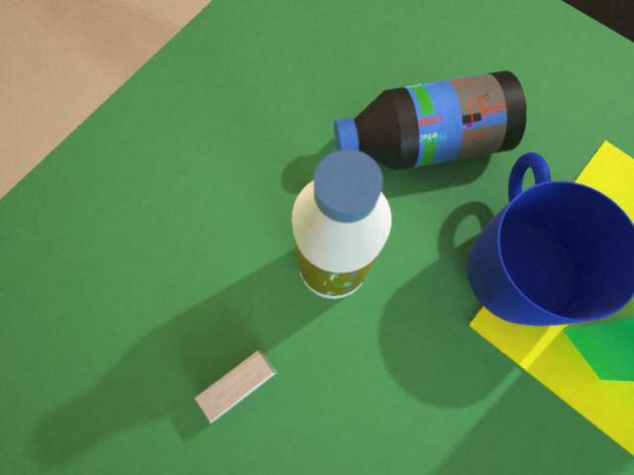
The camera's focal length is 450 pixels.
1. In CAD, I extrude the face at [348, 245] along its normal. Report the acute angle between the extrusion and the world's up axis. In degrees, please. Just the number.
67
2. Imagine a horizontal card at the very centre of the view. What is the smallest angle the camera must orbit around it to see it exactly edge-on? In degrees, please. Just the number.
74
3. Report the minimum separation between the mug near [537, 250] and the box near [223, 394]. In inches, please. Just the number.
6.2
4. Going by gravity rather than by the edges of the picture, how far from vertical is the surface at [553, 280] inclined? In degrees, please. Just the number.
90
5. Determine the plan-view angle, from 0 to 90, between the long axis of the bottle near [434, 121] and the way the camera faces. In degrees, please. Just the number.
78
